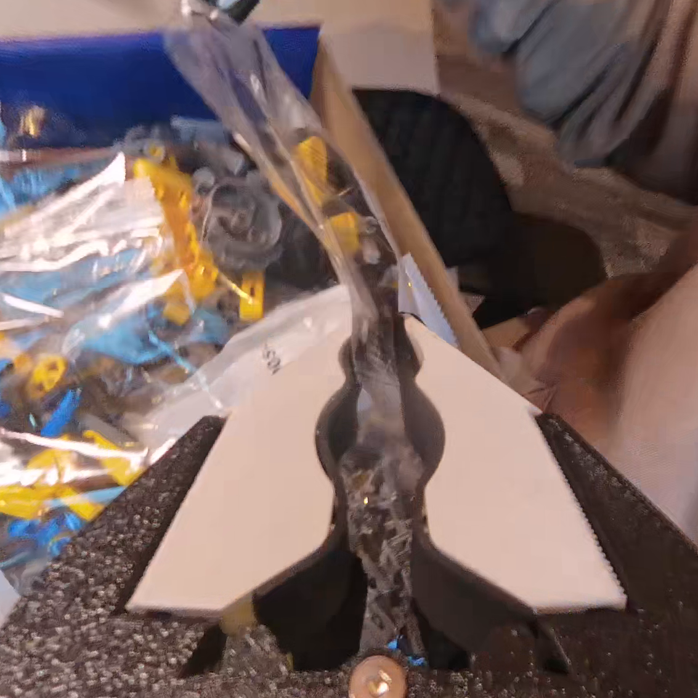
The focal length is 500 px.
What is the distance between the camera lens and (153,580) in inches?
2.67

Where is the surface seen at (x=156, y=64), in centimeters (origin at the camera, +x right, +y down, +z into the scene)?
(-7.5, -11.3, 21.3)

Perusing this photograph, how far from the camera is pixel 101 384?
0.571 ft

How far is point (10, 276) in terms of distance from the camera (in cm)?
17.5

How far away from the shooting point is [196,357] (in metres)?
0.184

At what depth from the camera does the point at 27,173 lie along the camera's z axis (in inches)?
7.45

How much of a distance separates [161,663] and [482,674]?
3.7cm

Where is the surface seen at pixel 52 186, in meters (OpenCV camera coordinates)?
(-0.103, -0.056, 0.189)

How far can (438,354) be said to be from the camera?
0.114 meters

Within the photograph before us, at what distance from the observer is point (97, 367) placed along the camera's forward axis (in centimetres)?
17.5

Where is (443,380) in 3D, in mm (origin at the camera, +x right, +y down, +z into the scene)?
(21, 7, 105)

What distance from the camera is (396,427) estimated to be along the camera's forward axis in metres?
0.188

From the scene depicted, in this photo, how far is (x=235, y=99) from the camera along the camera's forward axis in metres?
0.130
